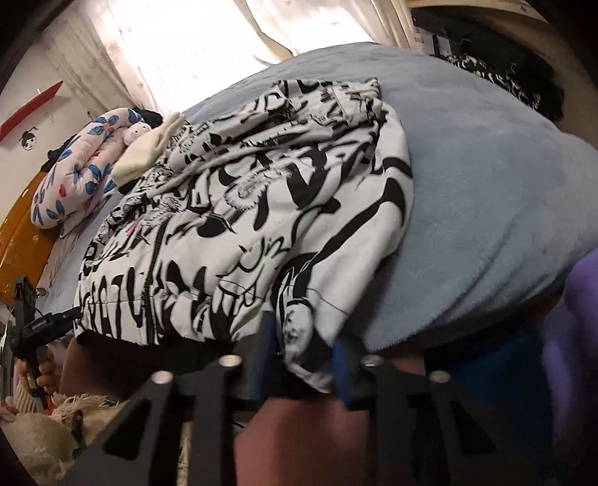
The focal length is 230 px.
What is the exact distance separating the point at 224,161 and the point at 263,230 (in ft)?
0.695

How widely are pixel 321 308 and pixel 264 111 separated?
1.078 ft

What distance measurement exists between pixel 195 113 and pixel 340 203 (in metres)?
1.122

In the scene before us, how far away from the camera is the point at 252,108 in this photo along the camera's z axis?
40.7 centimetres

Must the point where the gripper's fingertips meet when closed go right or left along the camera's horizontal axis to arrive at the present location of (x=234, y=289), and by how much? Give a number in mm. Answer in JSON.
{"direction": "left", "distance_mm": 42}

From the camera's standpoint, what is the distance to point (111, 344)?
204mm

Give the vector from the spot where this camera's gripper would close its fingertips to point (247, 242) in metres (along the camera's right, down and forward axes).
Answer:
(-0.036, -0.047, 0.023)

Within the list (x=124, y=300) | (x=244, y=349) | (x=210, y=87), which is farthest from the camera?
(x=210, y=87)

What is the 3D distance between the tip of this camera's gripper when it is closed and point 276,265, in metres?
0.035

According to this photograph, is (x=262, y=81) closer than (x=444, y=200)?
No

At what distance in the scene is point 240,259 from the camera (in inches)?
5.76

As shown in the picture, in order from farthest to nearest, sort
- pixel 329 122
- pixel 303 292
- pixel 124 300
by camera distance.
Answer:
pixel 329 122 > pixel 124 300 > pixel 303 292

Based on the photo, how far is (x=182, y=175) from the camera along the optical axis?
0.322m

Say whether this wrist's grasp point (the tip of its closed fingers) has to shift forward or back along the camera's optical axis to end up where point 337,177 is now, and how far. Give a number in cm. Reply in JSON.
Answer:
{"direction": "forward", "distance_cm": 2.3}

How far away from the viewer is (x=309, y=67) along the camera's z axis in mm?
622

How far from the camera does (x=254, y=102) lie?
0.423 metres

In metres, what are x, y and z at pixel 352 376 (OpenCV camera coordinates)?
(0.019, 0.042, 0.072)

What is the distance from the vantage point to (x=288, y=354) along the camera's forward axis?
0.334ft

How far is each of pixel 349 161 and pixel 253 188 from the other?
0.267 feet

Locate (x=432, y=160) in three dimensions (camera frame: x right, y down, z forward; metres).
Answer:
(0.108, -0.079, 0.152)

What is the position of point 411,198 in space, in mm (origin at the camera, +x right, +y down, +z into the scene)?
(70, -38, 129)

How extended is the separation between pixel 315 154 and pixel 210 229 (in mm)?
114

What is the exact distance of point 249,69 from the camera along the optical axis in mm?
1025

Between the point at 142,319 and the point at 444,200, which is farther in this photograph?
the point at 142,319

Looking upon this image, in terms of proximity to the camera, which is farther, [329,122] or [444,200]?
[329,122]

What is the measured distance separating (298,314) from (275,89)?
48.7 centimetres

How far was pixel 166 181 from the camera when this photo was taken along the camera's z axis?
33.4cm
